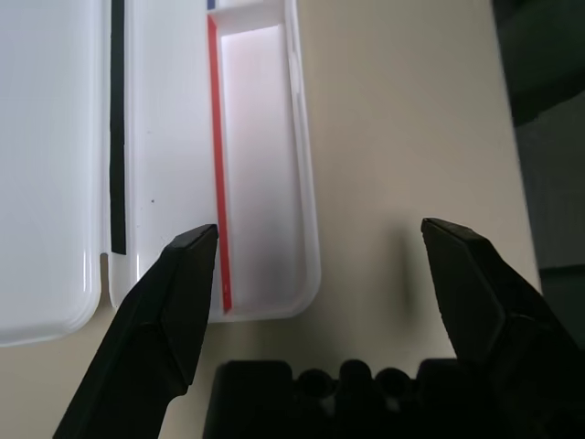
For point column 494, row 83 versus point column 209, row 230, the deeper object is point column 494, row 83.
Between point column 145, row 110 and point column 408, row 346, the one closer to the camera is point column 408, row 346.
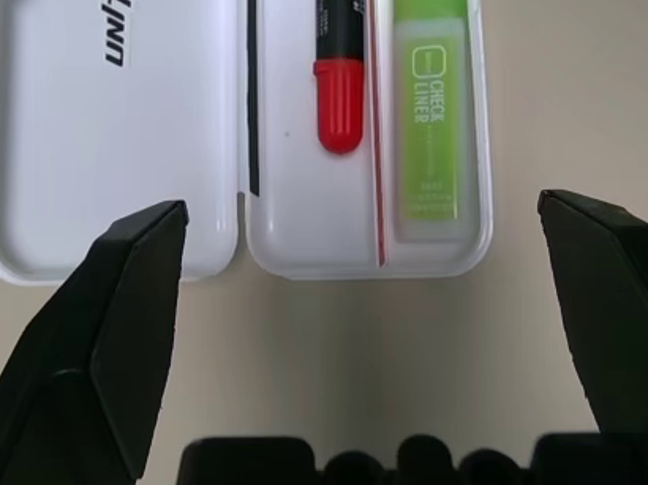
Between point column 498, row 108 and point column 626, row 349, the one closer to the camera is point column 626, row 349.
